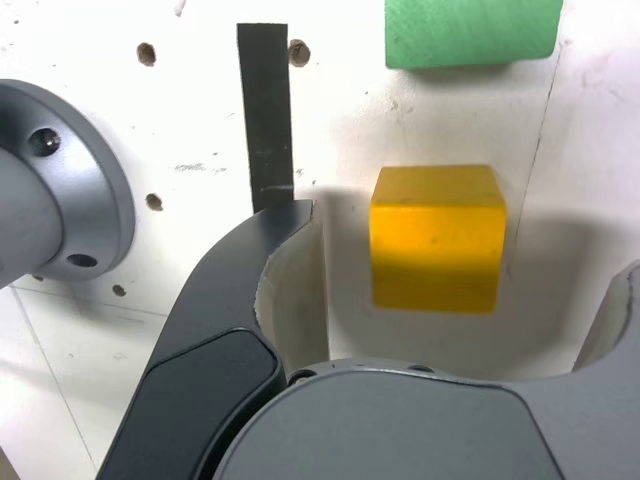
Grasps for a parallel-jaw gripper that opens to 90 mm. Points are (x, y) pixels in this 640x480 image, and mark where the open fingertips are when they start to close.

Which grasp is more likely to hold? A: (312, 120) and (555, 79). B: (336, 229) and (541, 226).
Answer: B

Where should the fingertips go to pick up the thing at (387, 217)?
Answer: [[351, 221], [521, 223]]

